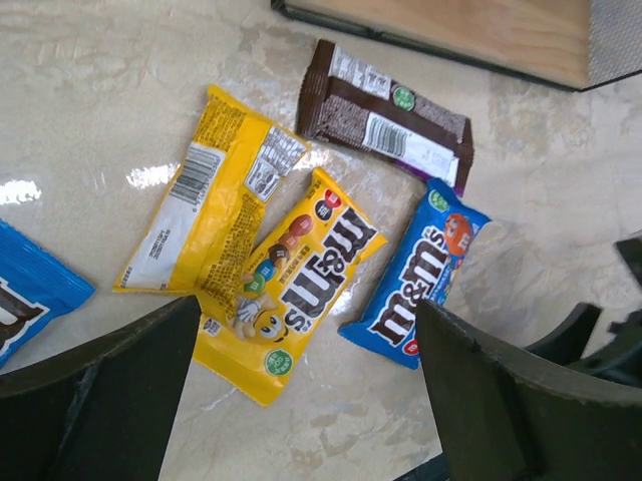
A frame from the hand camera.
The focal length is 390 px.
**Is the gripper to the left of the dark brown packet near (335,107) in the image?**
yes

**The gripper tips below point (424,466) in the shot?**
no

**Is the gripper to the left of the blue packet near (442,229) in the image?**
yes

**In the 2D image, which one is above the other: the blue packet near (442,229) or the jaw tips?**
the blue packet near (442,229)

